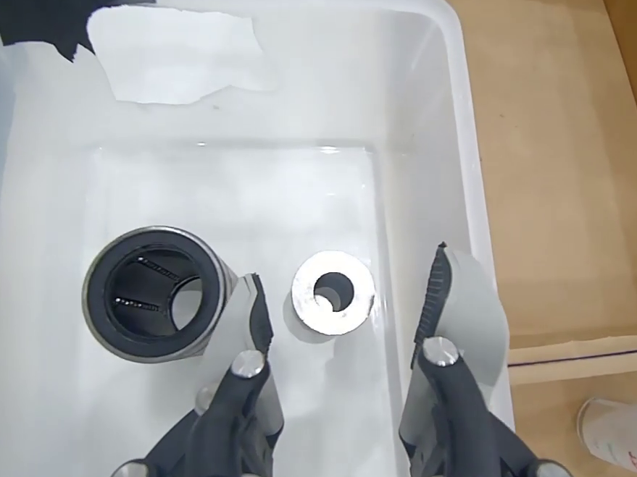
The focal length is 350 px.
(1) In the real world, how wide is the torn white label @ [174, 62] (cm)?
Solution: 7.0 centimeters
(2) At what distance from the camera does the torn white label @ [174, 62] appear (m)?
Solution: 0.149 meters
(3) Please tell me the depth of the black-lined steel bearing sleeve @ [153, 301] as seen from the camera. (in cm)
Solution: 16.3 centimeters
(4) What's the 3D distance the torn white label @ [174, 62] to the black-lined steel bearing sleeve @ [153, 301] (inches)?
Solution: 4.3 inches
